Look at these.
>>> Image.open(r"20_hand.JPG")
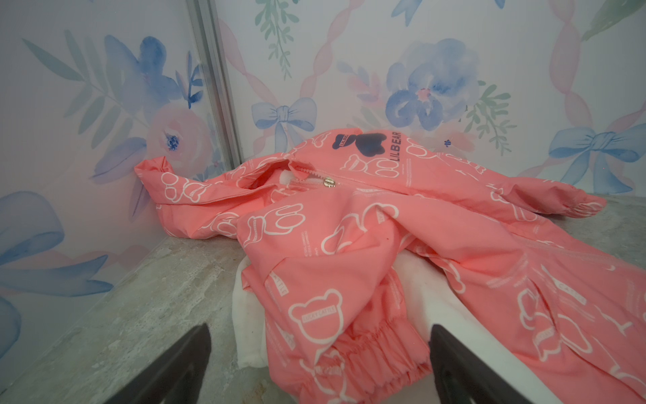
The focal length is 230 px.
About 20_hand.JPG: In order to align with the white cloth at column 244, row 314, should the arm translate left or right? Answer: left
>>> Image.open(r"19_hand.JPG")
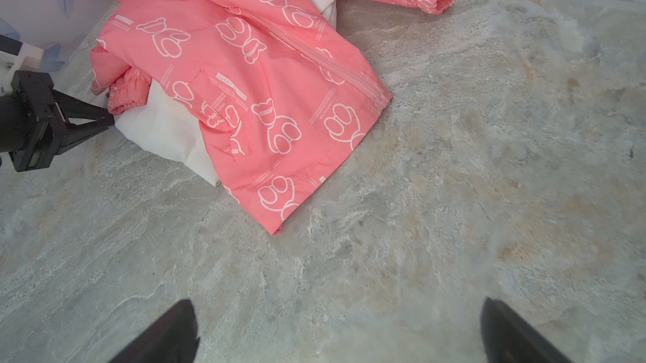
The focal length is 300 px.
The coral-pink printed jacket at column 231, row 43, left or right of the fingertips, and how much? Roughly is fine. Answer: 5 inches left
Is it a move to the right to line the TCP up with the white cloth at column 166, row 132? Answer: nope
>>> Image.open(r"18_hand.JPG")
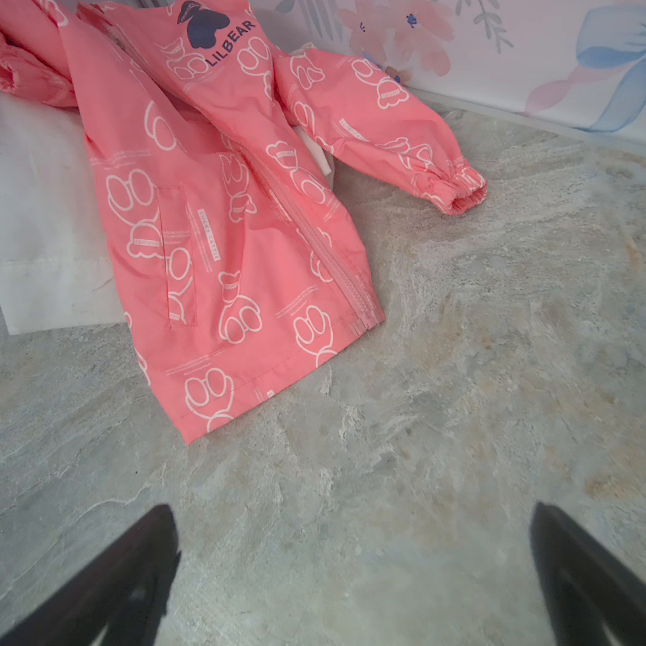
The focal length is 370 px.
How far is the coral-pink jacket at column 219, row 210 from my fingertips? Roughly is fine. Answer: 12 inches
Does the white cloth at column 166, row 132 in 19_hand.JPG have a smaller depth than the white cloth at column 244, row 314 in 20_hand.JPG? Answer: nope
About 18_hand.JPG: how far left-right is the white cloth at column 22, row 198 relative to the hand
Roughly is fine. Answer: 10 inches left
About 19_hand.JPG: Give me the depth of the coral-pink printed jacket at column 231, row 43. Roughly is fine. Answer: 14 inches
